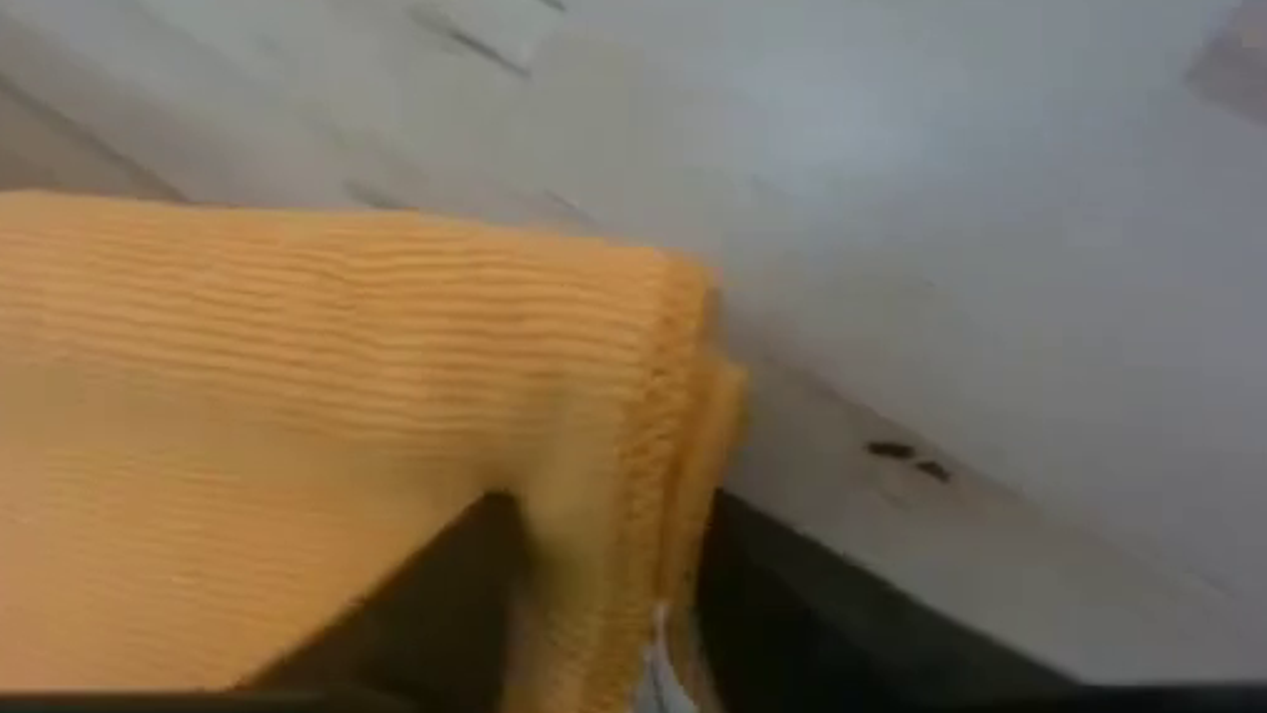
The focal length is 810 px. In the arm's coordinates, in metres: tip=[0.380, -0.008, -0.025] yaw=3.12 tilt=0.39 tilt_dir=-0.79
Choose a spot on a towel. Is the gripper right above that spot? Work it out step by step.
Towel: pixel (652, 427)
Going straight down, the gripper lands at: (604, 518)
Error right in the picture ~ 0.009 m
Error up in the picture ~ 0.015 m
Picture right, in the arm's axes = (cos(yaw), sin(yaw)) = (cos(3.12), sin(3.12)) = (-1.000, 0.022)
Picture up, in the arm's axes = (-sin(yaw), cos(yaw)) = (-0.022, -1.000)
Move = error right * picture right + error up * picture up = 0.009 * (-1.000, 0.022) + 0.015 * (-0.022, -1.000) = (-0.009, -0.015) m
Goal = tip + move = (0.380, -0.008) + (-0.009, -0.015) = (0.371, -0.023) m
Length of the move = sqrt((-0.009)**2 + (-0.015)**2) = 0.017 m
Lined up (within 0.02 m)? 0.017 < 0.02, so yes
